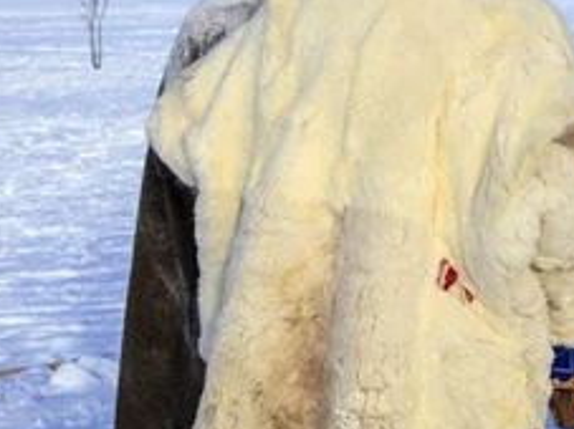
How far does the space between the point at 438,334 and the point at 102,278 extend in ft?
15.9

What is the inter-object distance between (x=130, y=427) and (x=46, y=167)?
809 centimetres

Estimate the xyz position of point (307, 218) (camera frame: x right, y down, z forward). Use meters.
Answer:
(0.03, 0.01, 2.57)

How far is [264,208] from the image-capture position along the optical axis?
258 cm

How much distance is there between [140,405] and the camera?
10.7 feet

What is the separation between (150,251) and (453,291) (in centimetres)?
89

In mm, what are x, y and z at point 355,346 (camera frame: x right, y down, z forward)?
(111, 217, 2493)

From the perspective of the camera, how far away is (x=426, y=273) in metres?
2.49

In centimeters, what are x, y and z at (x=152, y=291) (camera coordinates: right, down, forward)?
(-27, 16, 320)

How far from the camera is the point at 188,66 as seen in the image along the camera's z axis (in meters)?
2.98

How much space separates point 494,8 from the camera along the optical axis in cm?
254

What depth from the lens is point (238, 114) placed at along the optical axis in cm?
269

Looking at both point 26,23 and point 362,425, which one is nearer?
point 362,425

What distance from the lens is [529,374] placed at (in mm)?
2531

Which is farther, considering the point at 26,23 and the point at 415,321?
the point at 26,23

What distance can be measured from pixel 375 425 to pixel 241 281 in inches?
13.5

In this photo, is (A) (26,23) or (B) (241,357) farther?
(A) (26,23)

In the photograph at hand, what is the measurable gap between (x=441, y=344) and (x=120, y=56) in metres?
19.6

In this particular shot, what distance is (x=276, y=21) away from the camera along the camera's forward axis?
2.68 m

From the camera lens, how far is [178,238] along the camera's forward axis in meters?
3.16

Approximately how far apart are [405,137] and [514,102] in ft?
0.61
